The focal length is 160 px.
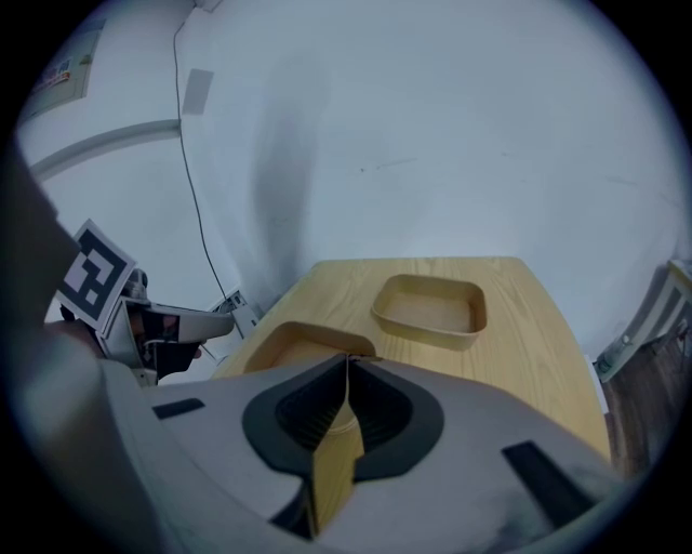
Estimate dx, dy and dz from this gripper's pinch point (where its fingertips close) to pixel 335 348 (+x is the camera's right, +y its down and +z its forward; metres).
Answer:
(-0.011, 0.062, 0.130)

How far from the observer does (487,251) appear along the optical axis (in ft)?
1.090

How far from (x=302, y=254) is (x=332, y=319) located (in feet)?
1.100

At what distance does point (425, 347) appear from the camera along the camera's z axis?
0.674 ft

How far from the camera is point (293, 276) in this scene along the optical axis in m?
0.650

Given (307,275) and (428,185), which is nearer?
(428,185)

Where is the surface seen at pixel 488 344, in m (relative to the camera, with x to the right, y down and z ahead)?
(0.197, 0.099, 0.176)

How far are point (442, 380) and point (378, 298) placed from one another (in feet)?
0.659

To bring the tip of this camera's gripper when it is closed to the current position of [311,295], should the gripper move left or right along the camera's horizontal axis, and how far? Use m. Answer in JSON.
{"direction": "left", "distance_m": 0.079}

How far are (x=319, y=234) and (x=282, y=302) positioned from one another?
9.26 inches

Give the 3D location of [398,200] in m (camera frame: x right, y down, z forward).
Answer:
(0.121, -0.175, 0.362)

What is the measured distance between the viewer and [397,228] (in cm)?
39.9

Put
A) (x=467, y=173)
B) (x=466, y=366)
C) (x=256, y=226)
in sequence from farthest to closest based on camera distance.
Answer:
1. (x=256, y=226)
2. (x=467, y=173)
3. (x=466, y=366)

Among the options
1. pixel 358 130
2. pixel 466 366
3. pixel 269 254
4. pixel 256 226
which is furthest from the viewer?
pixel 269 254

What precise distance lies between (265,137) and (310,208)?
0.271m

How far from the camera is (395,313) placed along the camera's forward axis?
268 mm

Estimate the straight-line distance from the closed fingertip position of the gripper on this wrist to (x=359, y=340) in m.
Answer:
0.107

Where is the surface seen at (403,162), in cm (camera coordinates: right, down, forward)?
(12.5, -24.7, 31.2)

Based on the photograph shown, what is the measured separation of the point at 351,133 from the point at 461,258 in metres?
0.403

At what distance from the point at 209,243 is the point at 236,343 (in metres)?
0.452

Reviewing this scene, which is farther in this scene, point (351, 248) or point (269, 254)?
point (269, 254)

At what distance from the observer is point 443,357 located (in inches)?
7.32

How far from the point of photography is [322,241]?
0.508 metres

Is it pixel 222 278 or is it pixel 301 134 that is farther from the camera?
pixel 222 278

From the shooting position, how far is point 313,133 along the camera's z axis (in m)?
0.339

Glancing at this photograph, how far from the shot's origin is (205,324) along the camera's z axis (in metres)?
0.128

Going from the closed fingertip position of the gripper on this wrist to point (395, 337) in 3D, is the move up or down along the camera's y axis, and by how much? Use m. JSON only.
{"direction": "down", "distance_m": 0.044}
